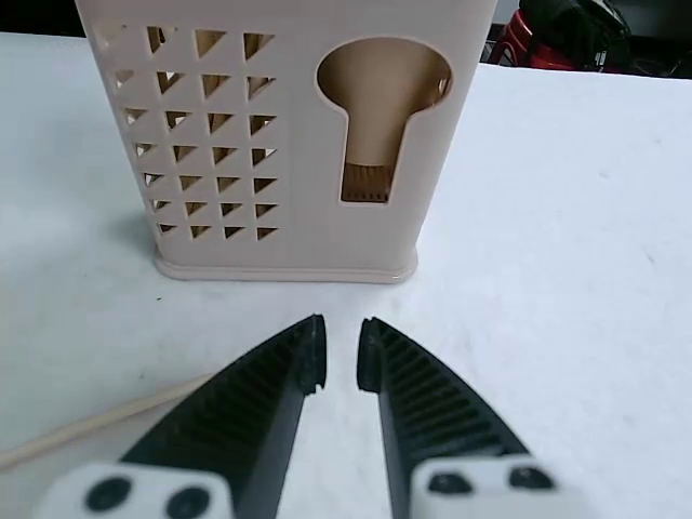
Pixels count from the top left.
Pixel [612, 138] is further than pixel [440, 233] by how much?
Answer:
approximately 3.3 inches
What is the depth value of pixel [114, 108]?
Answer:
approximately 6.7 inches
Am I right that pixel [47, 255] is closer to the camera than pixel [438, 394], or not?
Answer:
no
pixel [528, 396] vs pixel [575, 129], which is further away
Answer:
pixel [575, 129]
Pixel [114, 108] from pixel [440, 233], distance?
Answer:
approximately 7.4 inches
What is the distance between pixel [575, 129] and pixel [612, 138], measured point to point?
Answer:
approximately 1.1 inches
